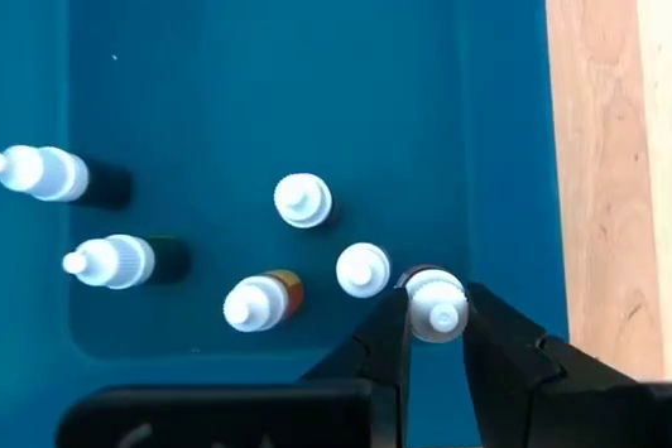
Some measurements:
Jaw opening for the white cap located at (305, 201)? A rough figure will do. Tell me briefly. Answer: The white cap located at (305, 201): about 2 centimetres.
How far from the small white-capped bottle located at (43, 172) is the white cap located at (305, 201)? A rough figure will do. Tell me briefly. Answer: They're about 9 centimetres apart.
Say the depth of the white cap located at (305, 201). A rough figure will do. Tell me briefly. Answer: It's 14 centimetres away.
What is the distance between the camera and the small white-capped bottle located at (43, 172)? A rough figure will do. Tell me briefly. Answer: Looks like 13 centimetres.
